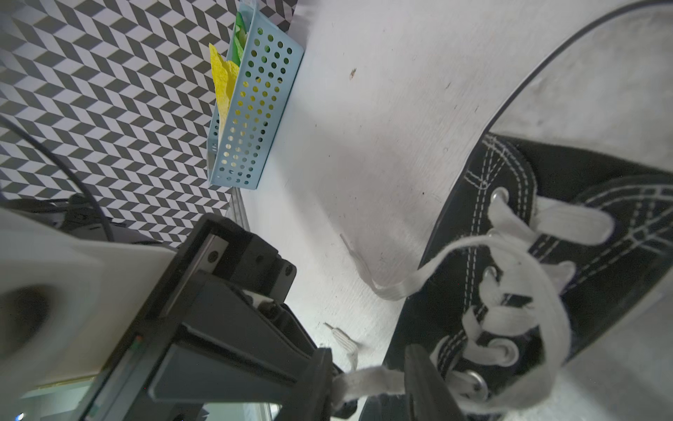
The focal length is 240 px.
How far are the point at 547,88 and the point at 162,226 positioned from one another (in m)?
0.849

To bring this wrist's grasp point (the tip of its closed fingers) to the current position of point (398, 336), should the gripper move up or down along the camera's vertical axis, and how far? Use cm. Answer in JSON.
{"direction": "down", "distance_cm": 2.6}

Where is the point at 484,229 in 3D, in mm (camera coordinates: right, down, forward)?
(67, 6, 113)

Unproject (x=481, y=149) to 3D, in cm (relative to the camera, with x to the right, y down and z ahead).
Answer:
(7.4, -3.4, 12.8)

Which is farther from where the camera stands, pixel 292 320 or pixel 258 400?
pixel 292 320

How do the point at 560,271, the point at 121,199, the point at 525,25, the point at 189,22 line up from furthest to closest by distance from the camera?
the point at 121,199 → the point at 189,22 → the point at 525,25 → the point at 560,271

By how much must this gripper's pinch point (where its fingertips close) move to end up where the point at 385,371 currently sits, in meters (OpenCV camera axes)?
(0.011, 0.007, 0.001)

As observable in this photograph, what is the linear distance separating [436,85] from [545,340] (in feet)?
0.540

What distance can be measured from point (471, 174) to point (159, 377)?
0.168m

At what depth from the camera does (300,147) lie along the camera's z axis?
33.6cm

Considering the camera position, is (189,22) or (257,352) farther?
(189,22)

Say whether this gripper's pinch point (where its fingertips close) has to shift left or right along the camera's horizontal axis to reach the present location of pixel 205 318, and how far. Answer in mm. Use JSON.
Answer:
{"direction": "left", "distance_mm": 66}

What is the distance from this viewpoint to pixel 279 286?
0.160 m

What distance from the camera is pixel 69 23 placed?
0.398m

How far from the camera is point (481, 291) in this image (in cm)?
10.8

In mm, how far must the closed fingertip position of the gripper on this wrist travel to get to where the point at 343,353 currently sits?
130

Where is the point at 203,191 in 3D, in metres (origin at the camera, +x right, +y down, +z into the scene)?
(-0.401, -0.067, 0.663)

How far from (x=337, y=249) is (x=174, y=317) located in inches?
5.94

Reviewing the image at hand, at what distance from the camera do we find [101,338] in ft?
0.314

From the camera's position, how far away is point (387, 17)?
236 millimetres

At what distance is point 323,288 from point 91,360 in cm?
17.0

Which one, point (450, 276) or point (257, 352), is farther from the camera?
point (450, 276)

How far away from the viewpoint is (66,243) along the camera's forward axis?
0.075 meters

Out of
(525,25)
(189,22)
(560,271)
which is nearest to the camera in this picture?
(560,271)

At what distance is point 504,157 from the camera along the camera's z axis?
0.111 metres

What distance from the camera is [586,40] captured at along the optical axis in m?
0.114

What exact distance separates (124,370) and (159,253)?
0.045 metres
